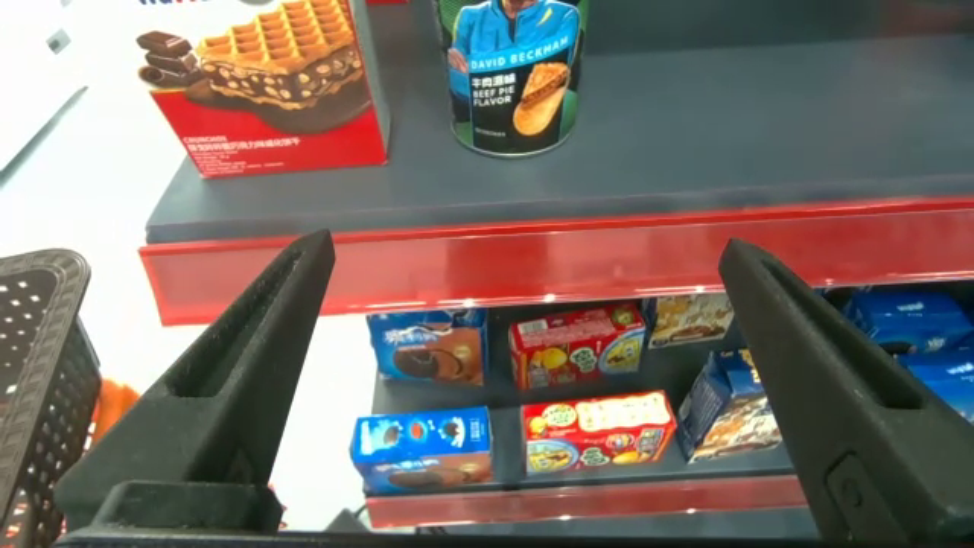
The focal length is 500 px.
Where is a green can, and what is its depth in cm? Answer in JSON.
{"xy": [512, 38], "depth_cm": 20.4}
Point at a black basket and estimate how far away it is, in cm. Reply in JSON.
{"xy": [49, 363], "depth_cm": 24.6}
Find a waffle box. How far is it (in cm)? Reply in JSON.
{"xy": [254, 70], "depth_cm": 20.4}
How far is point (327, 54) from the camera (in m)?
0.202
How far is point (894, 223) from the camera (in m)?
0.223
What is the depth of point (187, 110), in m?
0.216
